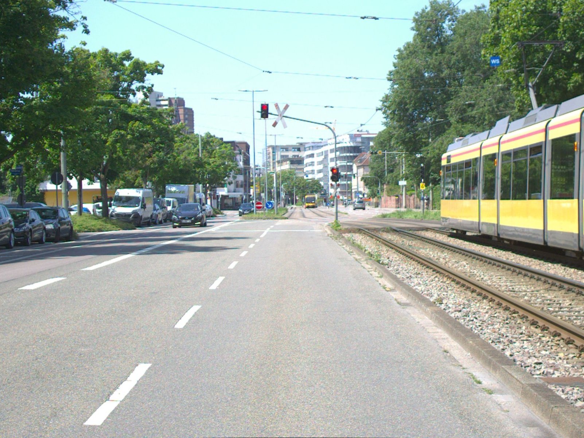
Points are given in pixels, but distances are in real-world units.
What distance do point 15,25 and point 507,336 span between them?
120 ft

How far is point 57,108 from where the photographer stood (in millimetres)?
53581

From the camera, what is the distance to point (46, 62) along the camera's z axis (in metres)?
47.0

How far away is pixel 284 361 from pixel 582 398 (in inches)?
131

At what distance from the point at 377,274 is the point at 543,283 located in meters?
3.48

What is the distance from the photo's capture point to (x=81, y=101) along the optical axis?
5510 cm

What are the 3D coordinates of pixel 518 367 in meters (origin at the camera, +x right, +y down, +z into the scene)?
(1.86, 1.21, 10.32)

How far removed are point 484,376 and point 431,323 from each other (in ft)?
14.8

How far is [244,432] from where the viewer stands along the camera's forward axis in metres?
8.08

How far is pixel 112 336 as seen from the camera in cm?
1353

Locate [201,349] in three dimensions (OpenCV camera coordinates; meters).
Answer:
(-0.90, 1.29, 12.49)

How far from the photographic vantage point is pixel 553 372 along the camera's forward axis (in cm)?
1038

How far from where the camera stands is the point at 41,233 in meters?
47.4

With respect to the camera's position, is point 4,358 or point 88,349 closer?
point 4,358

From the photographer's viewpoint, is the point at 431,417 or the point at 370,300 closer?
the point at 431,417

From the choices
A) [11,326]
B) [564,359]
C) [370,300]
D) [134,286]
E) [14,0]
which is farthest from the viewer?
[14,0]

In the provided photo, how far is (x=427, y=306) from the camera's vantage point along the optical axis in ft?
55.8

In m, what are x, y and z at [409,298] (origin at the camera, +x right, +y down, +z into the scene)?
(1.76, 1.18, 18.73)

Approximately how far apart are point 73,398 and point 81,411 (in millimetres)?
480

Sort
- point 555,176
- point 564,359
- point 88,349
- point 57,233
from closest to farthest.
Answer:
point 564,359 < point 88,349 < point 555,176 < point 57,233

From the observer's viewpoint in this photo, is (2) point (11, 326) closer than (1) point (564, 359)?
No

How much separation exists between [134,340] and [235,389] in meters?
3.58

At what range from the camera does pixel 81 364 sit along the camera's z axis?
37.1 feet
